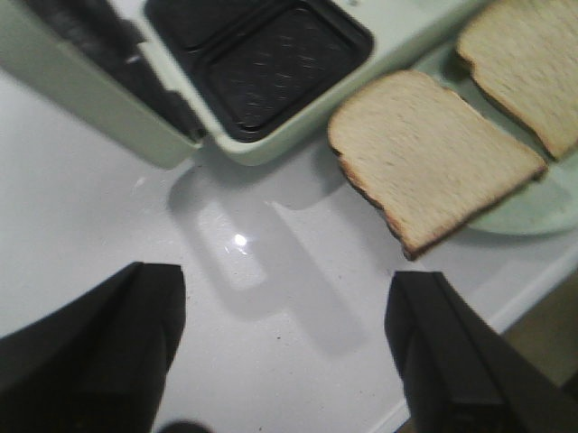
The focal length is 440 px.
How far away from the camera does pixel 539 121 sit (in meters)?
0.322

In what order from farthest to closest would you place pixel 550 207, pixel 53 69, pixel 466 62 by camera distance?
pixel 466 62
pixel 550 207
pixel 53 69

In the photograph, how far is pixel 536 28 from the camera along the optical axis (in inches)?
13.69

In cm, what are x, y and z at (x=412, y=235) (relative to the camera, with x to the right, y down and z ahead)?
(7.9, 2.6, 28.7)

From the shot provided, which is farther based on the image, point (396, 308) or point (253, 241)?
point (253, 241)

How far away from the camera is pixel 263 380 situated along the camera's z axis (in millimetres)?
315

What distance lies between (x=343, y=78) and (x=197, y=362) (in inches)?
9.55

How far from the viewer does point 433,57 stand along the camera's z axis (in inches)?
14.81

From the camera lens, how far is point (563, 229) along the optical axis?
0.295 m

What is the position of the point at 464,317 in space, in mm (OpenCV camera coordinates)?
(36, 25, 93)

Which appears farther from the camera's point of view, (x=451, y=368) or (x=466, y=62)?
(x=466, y=62)

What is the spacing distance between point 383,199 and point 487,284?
3.53 inches

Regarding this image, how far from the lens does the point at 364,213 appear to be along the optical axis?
0.351m

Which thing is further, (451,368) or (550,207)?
(550,207)

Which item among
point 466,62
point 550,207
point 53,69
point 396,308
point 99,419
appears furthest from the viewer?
point 466,62

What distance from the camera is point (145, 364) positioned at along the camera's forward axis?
0.258 feet

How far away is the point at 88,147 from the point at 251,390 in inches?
12.27

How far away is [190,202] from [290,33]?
0.568 ft

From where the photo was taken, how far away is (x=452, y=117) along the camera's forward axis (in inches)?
12.61

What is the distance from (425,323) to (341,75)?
28.0cm

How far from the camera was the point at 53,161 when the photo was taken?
48.3cm

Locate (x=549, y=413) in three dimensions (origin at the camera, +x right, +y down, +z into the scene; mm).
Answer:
(39, 33, 67)

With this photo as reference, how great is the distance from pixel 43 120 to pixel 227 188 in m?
0.272
